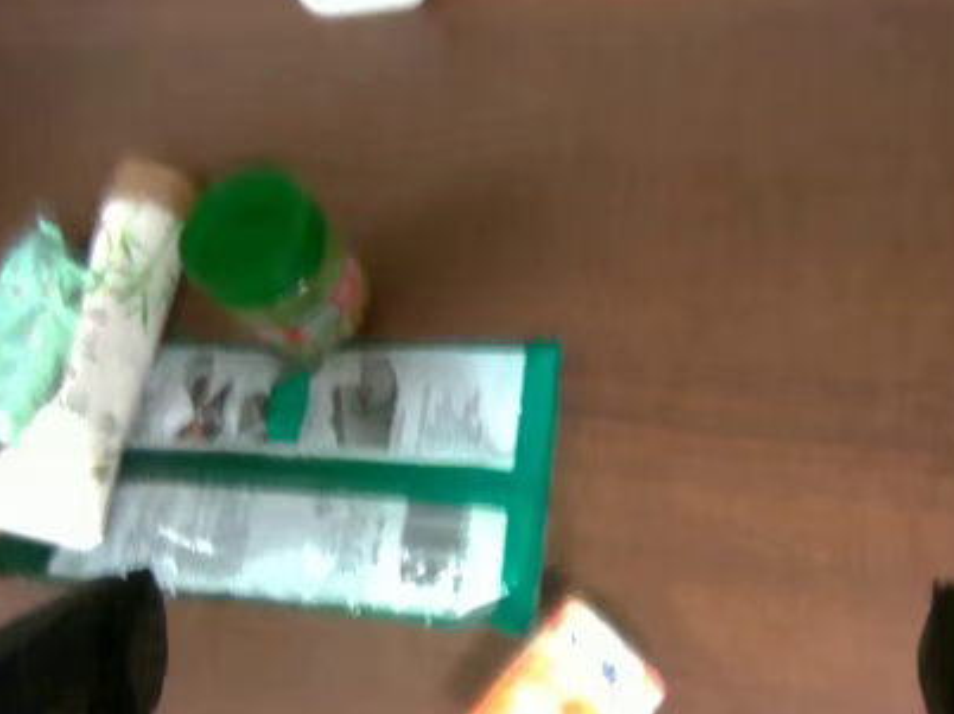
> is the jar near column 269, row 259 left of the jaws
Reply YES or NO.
YES
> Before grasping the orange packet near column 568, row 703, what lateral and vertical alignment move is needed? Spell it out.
Seventeen millimetres to the right and one hundred eighty-five millimetres down
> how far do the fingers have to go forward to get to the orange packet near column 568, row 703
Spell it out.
One hundred forty-five millimetres
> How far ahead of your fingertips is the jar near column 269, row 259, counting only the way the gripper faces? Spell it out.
Two hundred fifty-five millimetres
